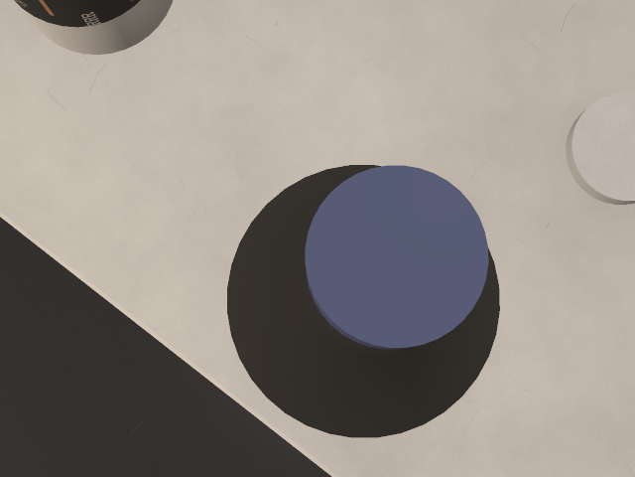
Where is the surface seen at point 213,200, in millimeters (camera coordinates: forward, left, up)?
(468, 49, 18)

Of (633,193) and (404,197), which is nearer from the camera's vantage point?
(404,197)

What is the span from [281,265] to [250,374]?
1.76 inches

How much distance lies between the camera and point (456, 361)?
0.828ft

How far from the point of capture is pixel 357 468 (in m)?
0.45

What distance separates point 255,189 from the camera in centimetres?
46.9

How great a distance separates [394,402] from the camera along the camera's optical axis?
0.25m

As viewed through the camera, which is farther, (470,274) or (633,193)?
(633,193)

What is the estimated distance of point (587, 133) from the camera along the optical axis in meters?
0.46

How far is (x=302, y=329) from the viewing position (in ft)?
0.76

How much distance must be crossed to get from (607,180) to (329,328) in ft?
0.97

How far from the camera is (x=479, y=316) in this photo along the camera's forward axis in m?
0.26

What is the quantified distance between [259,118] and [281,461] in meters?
0.71

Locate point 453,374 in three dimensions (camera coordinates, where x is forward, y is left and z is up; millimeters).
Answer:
(257, -35, -35)

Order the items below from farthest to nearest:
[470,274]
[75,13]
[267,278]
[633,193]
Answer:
[633,193]
[75,13]
[267,278]
[470,274]

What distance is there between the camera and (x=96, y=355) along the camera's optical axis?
1.13 metres

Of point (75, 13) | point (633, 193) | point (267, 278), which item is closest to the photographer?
point (267, 278)

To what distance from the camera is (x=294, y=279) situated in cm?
23.2

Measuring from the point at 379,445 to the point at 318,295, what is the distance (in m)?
0.31

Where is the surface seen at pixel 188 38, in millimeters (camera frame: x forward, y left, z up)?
(478, 62, 96)

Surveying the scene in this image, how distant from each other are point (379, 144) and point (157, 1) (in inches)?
4.81

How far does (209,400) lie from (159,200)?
0.69m
